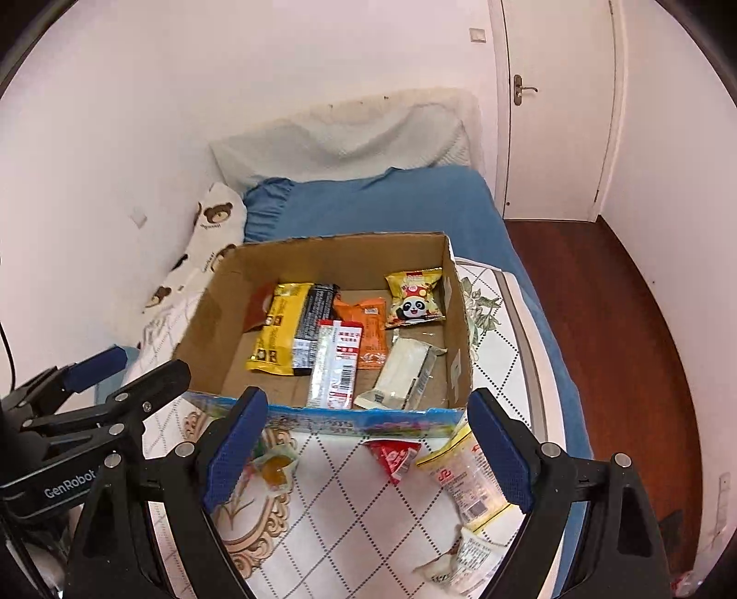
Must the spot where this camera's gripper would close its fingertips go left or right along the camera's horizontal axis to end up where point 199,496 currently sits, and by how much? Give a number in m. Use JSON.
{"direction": "left", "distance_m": 0.046}

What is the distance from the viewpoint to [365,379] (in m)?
0.361

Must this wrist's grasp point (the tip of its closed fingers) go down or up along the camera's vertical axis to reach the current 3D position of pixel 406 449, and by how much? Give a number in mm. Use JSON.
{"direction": "down", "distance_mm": 112}

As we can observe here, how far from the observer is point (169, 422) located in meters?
0.368

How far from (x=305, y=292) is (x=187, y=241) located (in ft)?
4.144

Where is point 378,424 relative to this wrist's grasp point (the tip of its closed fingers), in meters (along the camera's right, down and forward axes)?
(0.010, 0.071, 0.130)

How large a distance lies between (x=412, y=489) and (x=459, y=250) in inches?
33.42

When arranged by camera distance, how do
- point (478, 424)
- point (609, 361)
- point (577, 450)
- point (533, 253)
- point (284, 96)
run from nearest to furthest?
point (478, 424), point (577, 450), point (609, 361), point (284, 96), point (533, 253)

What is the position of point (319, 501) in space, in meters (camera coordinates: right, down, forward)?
(-0.056, 0.224, 0.280)

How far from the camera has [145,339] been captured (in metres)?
0.554

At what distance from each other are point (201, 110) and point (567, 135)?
2.189m

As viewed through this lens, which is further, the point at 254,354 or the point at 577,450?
the point at 254,354

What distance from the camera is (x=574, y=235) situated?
1.517 metres

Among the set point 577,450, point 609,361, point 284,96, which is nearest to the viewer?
point 577,450

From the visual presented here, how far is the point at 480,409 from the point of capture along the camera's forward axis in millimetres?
100

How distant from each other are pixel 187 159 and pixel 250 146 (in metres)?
0.382

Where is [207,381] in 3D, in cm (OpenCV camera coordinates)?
(-22.1, 9.5, 34.1)

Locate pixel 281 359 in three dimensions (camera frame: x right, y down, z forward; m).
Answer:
(-0.117, 0.064, 0.375)

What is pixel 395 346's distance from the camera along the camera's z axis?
0.354 m

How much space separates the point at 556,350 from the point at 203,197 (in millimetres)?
1752

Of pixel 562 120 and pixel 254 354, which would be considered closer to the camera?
pixel 254 354

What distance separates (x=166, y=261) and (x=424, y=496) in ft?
4.693

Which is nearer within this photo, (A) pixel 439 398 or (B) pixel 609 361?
(A) pixel 439 398

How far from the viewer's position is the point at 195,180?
1289 mm

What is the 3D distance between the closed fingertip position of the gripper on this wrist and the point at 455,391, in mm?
194

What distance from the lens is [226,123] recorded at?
125.6 cm

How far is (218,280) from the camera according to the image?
0.387 metres
